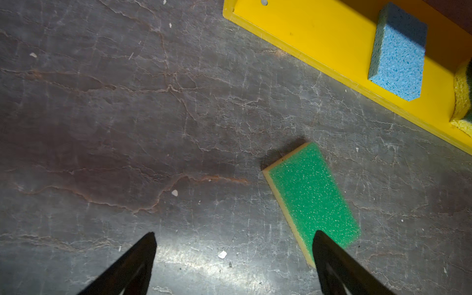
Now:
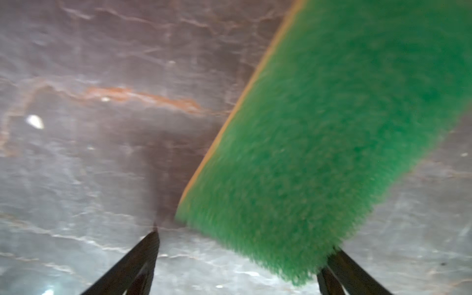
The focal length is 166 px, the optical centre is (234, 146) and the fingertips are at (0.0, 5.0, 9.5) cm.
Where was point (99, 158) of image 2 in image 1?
[202, 208]
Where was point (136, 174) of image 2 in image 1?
[219, 215]
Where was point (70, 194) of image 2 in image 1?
[182, 231]
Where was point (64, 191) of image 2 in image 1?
[180, 229]
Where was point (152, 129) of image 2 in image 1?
[228, 192]
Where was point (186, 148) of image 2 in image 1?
[242, 199]
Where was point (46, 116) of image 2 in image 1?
[181, 189]
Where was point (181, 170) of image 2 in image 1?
[239, 210]
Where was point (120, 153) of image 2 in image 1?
[212, 204]
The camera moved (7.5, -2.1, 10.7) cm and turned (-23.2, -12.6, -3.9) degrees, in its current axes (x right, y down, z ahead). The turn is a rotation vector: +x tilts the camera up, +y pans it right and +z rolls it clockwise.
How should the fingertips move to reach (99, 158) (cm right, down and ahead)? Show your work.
Same point in image 1: (202, 208)
Lens distortion: small
With the camera's turn undone = (202, 208) rotated by (23.2, 12.6, 3.9) degrees = (239, 137)
Disparity in x = 239 - 99 = 140 px
Pixels from centre = 239 - 234 = 5 px
Depth = (focal length × move right - pixels from centre × move ahead) / disparity = (166 × 7.5 - 5 × 10.7) / 140 = (1245 - 53.5) / 140 = 1191.5 / 140 = 8.5 cm
Right of the camera = (x - centre x) × depth / focal length = (99 - 234) × 8.5 / 166 = -6.9 cm
Down from the camera = (y - centre y) × depth / focal length = (158 - 146) × 8.5 / 166 = 0.6 cm
Offset = (right, down, depth) - fingertips = (-6.9, 0.6, 8.5) - (0.0, 5.0, 9.5) = (-6.9, -4.4, -1.0) cm
Is that point where the fingertips would close? no
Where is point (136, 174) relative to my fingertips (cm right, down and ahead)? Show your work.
Same point in image 1: (219, 215)
Lens distortion: small
With the camera's turn undone = (219, 215) rotated by (23.2, 12.6, 3.9) degrees = (254, 144)
Disparity in x = 254 - 136 = 118 px
Pixels from centre = 254 - 234 = 20 px
Depth = (focal length × move right - pixels from centre × move ahead) / disparity = (166 × 7.5 - 20 × 10.7) / 118 = (1245 - 214) / 118 = 1031 / 118 = 8.7 cm
Right of the camera = (x - centre x) × depth / focal length = (136 - 234) × 8.7 / 166 = -5.1 cm
Down from the camera = (y - centre y) × depth / focal length = (174 - 146) × 8.7 / 166 = 1.5 cm
Offset = (right, down, depth) - fingertips = (-5.1, 1.5, 8.7) - (0.0, 5.0, 9.5) = (-5.1, -3.5, -0.8) cm
Is that point where the fingertips would close? no
